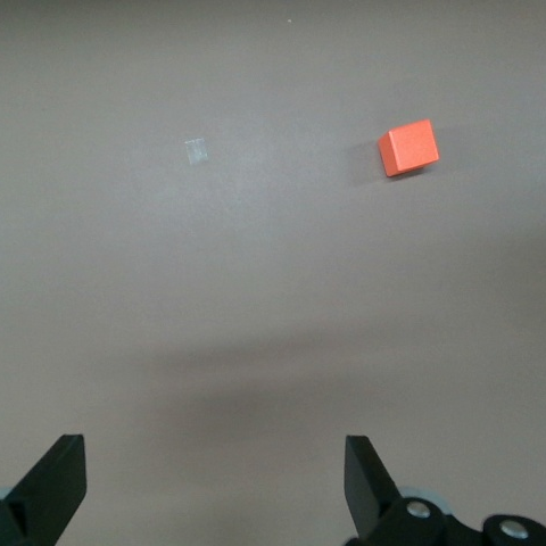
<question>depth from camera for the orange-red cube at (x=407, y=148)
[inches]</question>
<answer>20.0</answer>
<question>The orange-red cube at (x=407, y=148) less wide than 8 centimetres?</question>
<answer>Yes.</answer>
